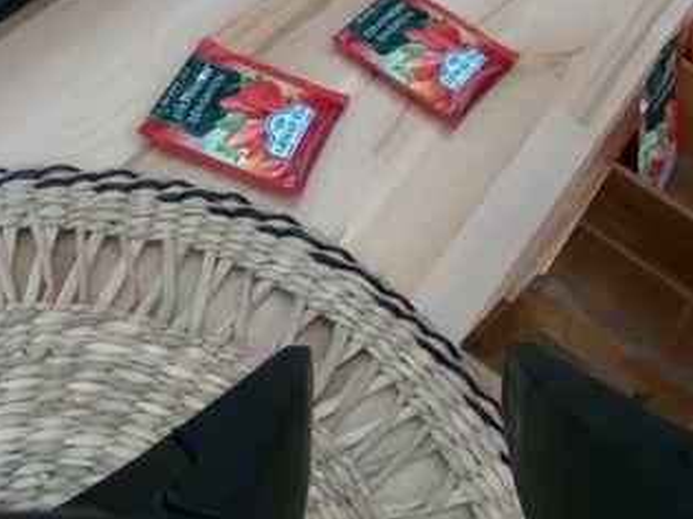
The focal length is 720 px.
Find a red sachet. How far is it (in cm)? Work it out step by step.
Position in the image: (243, 117)
Edge pixels: (170, 87), (319, 148)
Apparent size = √((319 − 170)² + (148 − 87)²) = 161 px
Physical size ≈ 7.2 cm
Distance from the camera = focal length × physical size / apparent size = 720 × 7.2 / 161 = 32.2 cm
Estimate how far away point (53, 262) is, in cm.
27.0
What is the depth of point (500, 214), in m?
0.32
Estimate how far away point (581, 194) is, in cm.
27.2
